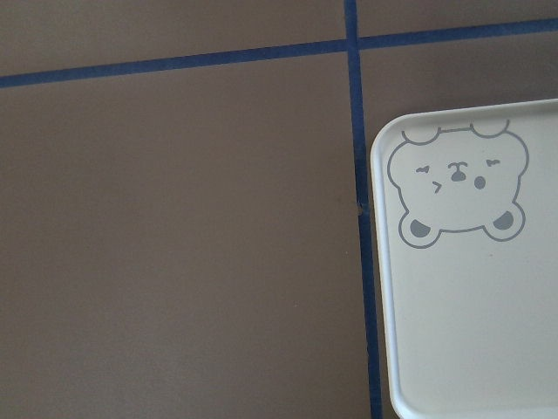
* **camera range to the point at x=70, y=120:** 0.36 meters
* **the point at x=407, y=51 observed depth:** 0.33 meters
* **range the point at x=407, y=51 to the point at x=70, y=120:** 0.29 meters
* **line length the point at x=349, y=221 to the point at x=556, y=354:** 0.21 meters
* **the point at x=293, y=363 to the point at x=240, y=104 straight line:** 0.23 meters
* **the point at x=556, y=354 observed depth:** 0.34 meters
